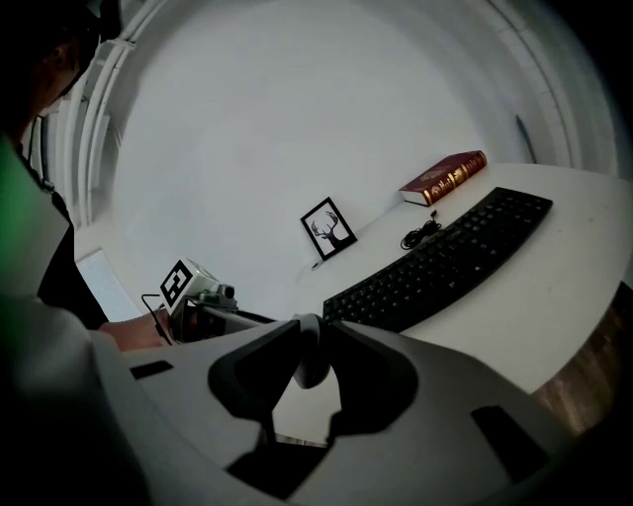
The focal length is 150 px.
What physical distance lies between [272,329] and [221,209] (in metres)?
0.782

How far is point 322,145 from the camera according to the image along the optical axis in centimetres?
50.2

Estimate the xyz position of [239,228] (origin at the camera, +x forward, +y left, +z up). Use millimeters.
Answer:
(689, 388, 101)

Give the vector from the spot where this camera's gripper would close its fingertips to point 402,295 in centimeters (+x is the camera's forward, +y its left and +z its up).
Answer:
(8.8, -12.9, -1.5)

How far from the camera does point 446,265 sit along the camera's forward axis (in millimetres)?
175

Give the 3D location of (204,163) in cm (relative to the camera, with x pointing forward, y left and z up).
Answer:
(57.8, 56.8, 42.8)

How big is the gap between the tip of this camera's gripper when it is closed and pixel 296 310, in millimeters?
330

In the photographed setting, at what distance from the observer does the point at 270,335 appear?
7.5 centimetres

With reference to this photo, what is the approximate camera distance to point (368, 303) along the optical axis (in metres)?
0.228

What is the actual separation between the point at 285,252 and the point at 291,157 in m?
0.418

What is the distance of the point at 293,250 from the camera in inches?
27.18

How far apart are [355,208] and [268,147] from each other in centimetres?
43.6

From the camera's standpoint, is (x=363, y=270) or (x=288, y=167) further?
(x=288, y=167)

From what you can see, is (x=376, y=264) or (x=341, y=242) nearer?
(x=376, y=264)

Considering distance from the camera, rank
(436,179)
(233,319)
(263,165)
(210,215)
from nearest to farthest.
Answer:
1. (233,319)
2. (436,179)
3. (263,165)
4. (210,215)

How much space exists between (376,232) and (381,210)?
14.7cm

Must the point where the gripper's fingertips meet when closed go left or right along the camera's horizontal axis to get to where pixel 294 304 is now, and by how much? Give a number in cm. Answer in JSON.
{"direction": "left", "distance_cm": 6.8}

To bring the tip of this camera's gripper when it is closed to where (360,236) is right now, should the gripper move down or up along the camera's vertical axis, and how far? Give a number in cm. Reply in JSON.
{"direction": "up", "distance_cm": 9.9}

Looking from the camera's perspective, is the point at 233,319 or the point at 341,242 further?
the point at 341,242

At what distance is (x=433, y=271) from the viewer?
0.185 m

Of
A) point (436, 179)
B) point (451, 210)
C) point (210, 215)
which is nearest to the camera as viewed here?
point (451, 210)

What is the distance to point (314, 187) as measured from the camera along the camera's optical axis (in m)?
0.572

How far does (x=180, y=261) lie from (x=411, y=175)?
2.322ft

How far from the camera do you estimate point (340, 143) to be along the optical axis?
49.0cm

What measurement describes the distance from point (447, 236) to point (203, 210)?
983 mm

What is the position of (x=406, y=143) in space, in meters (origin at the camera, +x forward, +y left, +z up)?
(0.446, -0.332, 0.398)

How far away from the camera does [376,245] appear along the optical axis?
40.6cm
